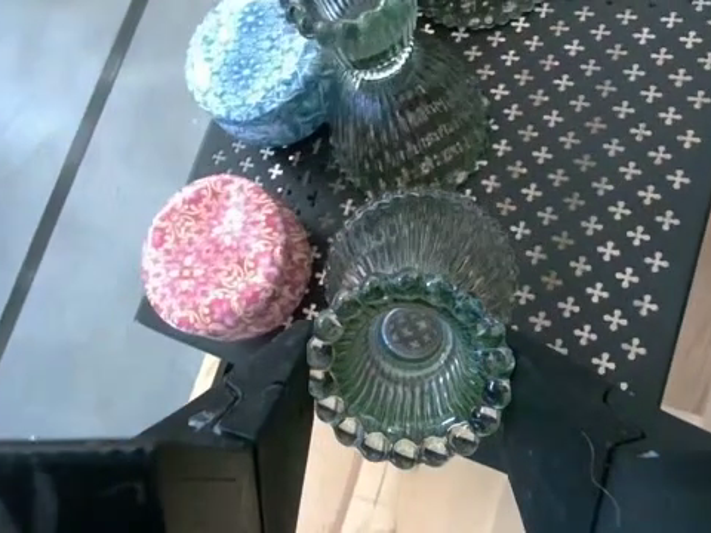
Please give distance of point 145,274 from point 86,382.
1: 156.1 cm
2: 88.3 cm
1
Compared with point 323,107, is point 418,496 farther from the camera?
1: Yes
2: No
1
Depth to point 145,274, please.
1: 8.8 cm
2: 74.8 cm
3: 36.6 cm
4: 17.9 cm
4
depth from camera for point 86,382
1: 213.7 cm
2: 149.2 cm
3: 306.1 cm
2
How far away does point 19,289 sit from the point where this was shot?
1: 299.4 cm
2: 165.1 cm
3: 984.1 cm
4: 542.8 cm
2
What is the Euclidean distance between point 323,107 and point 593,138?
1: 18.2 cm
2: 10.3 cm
2
